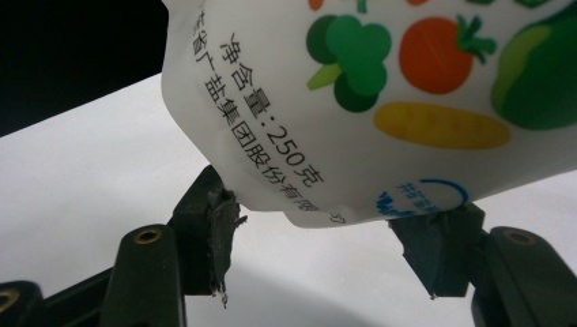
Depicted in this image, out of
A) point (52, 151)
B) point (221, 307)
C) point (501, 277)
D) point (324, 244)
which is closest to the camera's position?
point (501, 277)

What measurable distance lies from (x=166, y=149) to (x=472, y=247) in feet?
0.824

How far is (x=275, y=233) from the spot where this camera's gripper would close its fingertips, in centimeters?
7.4

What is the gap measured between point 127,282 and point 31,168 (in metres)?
0.295

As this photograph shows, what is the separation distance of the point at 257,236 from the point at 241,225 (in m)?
0.014

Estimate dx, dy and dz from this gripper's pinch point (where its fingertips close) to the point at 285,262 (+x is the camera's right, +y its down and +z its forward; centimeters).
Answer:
(-1.0, 4.7, 4.7)

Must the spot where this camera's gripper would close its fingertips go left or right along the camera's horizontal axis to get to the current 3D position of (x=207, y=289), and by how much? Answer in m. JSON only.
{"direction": "left", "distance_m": 0.030}

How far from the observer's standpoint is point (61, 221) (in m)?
0.204

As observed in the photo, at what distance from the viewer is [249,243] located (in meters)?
0.172

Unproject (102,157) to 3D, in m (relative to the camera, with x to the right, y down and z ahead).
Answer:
(-0.168, -0.005, 0.267)

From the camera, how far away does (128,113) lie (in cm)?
33.9

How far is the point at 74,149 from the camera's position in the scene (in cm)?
28.6

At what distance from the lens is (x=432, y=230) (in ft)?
0.250

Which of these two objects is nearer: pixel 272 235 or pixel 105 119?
pixel 272 235

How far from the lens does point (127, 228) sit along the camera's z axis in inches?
7.54

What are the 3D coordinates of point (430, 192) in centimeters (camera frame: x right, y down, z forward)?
(2.9, 0.6, 6.0)

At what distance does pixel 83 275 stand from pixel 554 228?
0.260 meters

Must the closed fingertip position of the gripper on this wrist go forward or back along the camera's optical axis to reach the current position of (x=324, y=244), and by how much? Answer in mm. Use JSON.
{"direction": "forward", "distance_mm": 54}

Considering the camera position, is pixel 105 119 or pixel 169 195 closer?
pixel 169 195

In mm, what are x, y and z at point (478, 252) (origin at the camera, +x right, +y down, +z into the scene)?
(44, 21, 68)

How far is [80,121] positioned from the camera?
0.337m

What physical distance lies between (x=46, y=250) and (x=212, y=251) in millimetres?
176

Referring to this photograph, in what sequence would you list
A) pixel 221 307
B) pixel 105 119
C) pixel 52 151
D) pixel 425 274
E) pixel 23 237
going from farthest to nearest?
pixel 105 119 > pixel 52 151 > pixel 23 237 > pixel 221 307 > pixel 425 274

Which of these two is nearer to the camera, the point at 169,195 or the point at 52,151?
the point at 169,195

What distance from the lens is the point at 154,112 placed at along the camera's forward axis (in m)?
0.336

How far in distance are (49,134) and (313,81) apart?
14.84 inches

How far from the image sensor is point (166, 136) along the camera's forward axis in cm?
28.5
